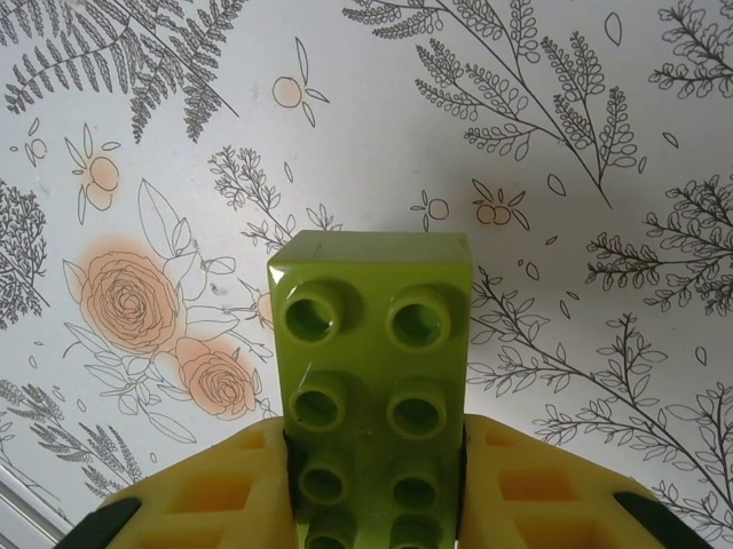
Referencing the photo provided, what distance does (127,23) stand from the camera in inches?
4.93

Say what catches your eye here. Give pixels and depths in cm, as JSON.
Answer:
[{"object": "lime lego brick", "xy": [372, 367], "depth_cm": 7.8}]

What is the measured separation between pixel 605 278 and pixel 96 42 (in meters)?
0.16

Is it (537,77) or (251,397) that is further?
(251,397)

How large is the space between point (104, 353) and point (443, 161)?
13.8 centimetres

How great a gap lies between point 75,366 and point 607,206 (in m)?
0.19

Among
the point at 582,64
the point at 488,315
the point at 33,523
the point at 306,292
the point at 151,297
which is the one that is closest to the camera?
the point at 306,292

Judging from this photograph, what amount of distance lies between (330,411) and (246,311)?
0.241 ft

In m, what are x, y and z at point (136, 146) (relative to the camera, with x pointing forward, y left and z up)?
(0.136, 0.071, 0.039)

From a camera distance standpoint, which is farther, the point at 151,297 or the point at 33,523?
the point at 33,523

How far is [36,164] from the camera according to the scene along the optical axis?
0.476 feet

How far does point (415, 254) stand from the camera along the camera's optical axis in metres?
0.08

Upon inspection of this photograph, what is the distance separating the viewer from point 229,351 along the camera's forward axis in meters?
0.15

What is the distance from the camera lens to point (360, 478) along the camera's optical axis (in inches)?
3.29

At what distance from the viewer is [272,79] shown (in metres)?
0.12

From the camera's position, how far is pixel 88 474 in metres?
0.18

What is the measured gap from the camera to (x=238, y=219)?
13.6 centimetres

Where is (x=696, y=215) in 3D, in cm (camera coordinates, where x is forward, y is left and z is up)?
(11.0, -8.1, 1.5)
